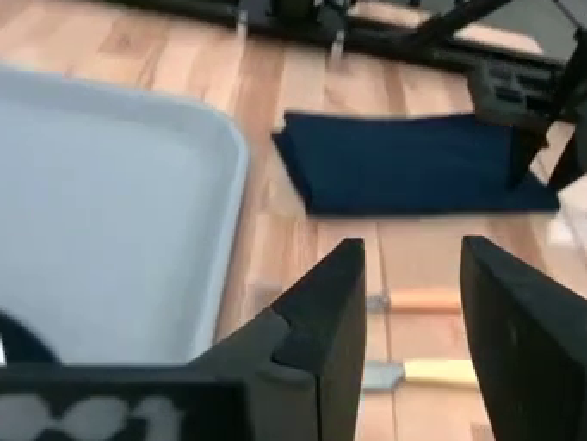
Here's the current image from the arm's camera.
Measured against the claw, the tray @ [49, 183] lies left.
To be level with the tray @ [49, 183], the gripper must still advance 24.5 centimetres.
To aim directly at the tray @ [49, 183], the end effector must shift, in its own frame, down.
